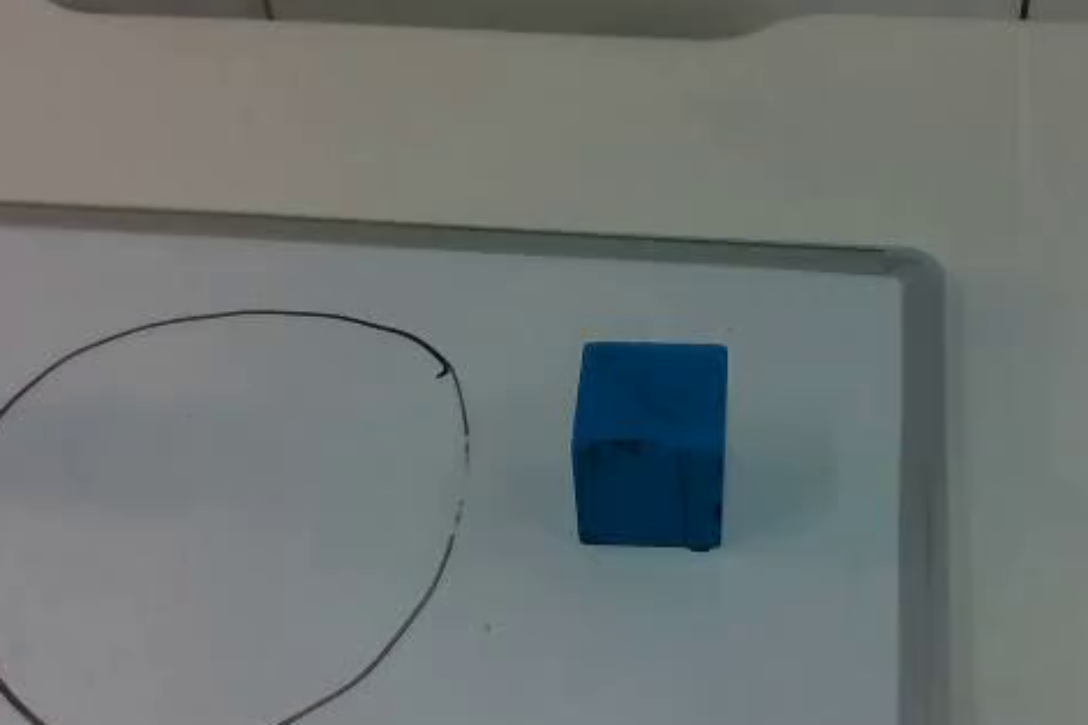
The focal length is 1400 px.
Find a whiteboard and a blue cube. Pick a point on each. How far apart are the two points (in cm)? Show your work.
Whiteboard: pixel (222, 499), depth ≈ 50.1 cm
Blue cube: pixel (652, 400), depth ≈ 46.0 cm
Gap across the image ≈ 15.7 cm
Depth gap = 50.1 - 46.0 = 4.1 cm
Distance = √(gap across the image² + depth gap²) = √(15.7² + 4.1²) = 16.2 cm
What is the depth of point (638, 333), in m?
0.56
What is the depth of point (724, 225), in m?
0.60
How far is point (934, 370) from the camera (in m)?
0.54
